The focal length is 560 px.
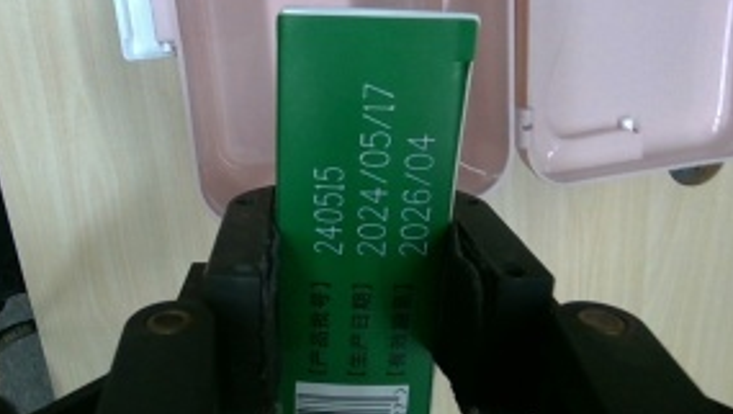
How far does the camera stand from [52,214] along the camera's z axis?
1.207ft

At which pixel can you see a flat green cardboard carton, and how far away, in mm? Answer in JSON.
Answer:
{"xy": [376, 225], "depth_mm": 88}

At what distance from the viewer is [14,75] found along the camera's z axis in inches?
13.32

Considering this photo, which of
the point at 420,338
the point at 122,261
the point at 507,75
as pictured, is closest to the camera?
the point at 420,338

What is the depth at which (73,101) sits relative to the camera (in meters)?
0.35

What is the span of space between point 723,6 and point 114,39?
0.36 meters

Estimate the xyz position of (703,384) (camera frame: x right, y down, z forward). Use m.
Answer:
(0.292, 0.155, 0.526)

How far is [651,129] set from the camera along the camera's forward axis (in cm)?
34.3

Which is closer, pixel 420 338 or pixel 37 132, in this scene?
pixel 420 338

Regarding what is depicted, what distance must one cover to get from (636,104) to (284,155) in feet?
1.01

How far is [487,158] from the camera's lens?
0.30 metres

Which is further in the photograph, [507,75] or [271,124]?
[271,124]

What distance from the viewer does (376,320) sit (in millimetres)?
92

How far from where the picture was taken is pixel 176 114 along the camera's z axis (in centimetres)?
36.8

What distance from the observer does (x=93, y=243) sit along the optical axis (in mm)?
380

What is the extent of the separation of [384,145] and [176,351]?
0.04m

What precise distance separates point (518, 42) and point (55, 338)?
0.37 metres

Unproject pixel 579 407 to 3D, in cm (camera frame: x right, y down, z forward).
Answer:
(2.3, 2.2, 6.5)
